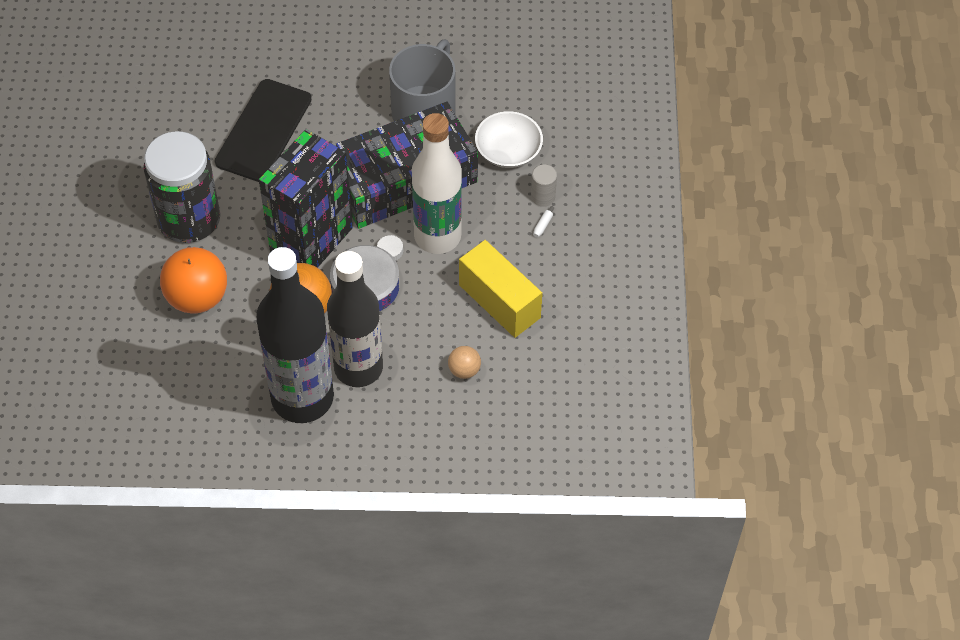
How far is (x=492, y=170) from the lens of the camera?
241.7 cm

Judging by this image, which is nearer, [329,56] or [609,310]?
[609,310]

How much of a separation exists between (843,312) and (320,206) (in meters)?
1.371

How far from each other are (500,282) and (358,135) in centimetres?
28.0

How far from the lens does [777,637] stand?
3.004 metres

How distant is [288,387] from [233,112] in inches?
18.97

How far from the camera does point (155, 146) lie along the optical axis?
2.263 m

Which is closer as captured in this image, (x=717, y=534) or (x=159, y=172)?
(x=717, y=534)

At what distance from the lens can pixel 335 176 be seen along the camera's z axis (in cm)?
223.9

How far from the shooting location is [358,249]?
90.95 inches

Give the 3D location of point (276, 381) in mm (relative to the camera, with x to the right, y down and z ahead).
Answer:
(-235, 71, 2150)

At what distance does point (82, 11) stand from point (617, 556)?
1.143 metres

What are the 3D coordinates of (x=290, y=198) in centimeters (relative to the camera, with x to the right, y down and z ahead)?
(-22.3, -14.3, 219.3)

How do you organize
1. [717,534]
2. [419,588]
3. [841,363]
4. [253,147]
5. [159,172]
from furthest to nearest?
[841,363] → [253,147] → [159,172] → [419,588] → [717,534]

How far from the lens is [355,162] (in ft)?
7.677

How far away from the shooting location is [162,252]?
92.40 inches

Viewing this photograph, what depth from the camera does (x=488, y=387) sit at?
225.1 centimetres
